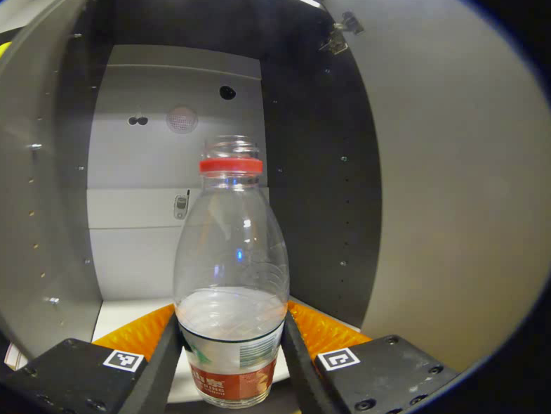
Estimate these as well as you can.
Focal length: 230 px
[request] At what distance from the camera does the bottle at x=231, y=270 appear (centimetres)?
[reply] 9.2 cm.
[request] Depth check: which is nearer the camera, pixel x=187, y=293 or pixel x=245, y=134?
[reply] Pixel x=187, y=293.
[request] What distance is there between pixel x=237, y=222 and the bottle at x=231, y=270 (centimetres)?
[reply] 2.4 cm.
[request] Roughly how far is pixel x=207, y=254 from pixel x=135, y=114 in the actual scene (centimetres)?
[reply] 38.1 cm.
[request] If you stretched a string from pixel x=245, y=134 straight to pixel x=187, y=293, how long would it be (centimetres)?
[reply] 40.9 cm.
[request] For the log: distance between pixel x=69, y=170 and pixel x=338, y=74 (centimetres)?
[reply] 40.9 cm.
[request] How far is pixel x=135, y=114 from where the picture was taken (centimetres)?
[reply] 31.7 cm.
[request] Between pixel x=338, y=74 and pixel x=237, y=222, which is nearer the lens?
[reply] Pixel x=237, y=222.
